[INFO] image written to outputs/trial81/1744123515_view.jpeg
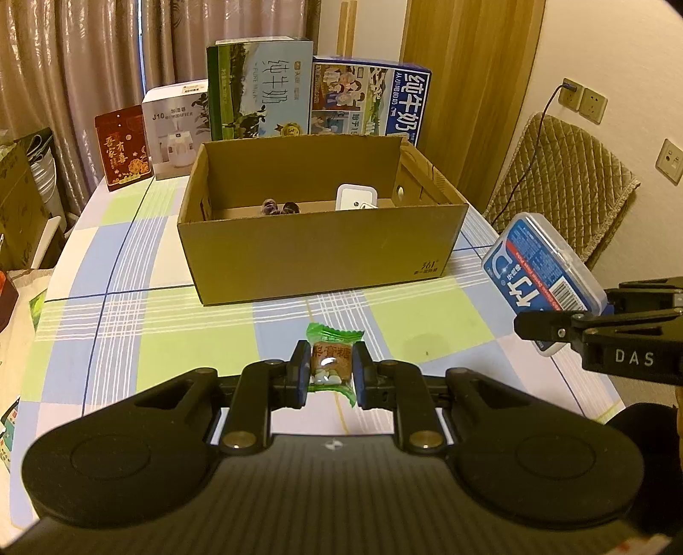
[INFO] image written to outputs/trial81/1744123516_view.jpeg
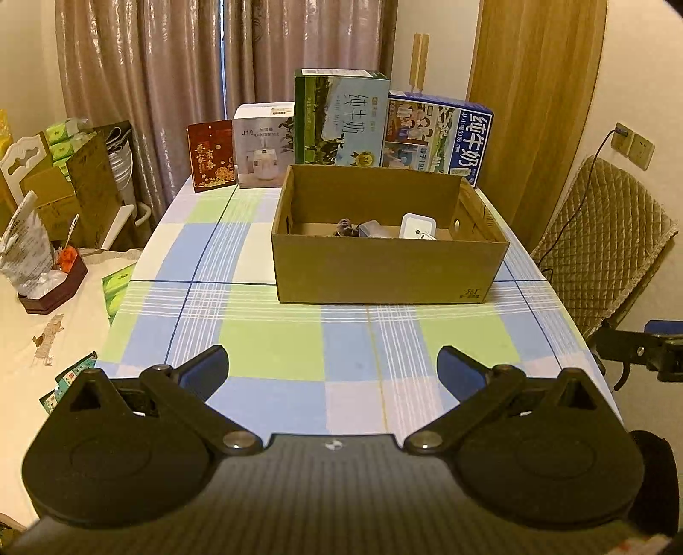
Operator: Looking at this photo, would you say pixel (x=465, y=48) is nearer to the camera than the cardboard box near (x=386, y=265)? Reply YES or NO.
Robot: NO
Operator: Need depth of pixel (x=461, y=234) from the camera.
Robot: Roughly 0.587 m from the viewpoint.
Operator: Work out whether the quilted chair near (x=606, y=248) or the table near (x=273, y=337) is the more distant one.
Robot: The quilted chair lies farther out.
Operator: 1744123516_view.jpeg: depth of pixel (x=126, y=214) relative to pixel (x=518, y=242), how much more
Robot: My estimate is 0.634 m.
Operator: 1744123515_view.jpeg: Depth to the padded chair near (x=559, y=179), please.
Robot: 0.745 m.
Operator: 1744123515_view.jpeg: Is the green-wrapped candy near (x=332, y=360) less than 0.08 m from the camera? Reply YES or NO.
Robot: NO
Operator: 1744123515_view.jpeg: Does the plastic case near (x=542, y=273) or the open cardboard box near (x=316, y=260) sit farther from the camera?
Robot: The farther one is the open cardboard box.
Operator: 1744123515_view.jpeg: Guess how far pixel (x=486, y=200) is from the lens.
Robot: Roughly 1.131 m.
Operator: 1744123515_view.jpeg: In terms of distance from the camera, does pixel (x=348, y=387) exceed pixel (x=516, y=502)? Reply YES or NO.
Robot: YES
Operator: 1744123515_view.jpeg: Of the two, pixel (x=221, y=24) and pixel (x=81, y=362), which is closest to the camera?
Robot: Going with pixel (x=81, y=362).
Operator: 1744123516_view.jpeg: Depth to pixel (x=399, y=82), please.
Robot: It's roughly 1.237 m from the lens.
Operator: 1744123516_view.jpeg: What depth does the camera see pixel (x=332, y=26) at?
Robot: Pixel (x=332, y=26) sits about 1.200 m away.
